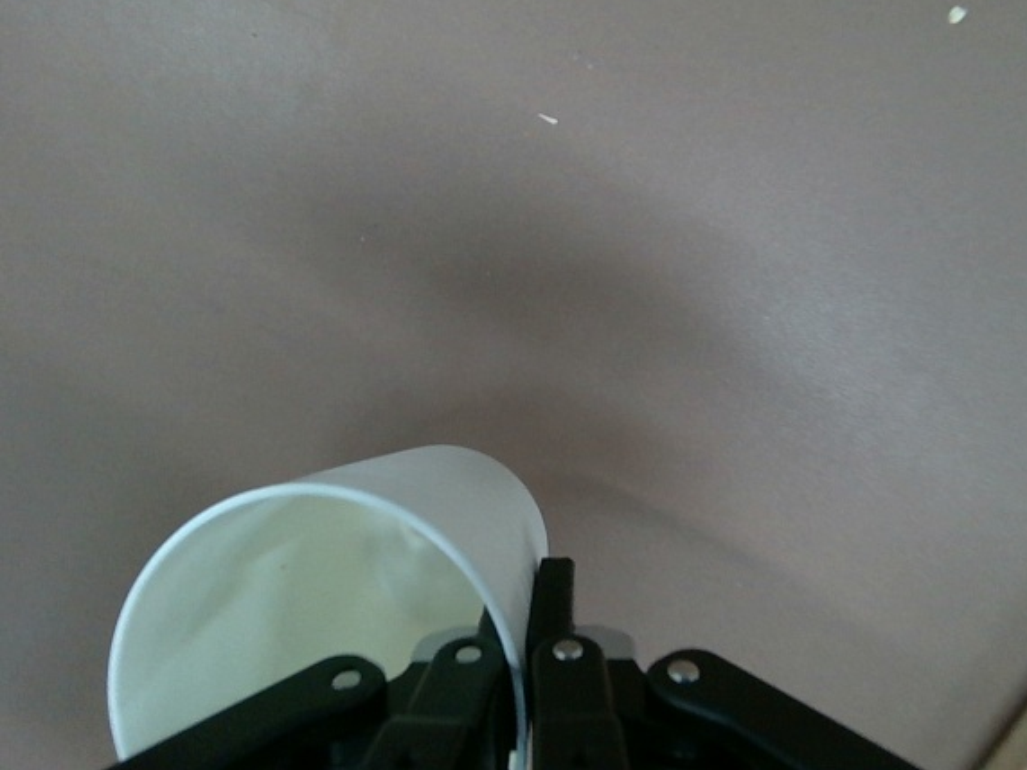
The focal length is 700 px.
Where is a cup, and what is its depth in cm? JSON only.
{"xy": [369, 556], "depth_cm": 19.4}
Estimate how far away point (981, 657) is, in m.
0.213
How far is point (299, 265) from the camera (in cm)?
23.0
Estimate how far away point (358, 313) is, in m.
0.228
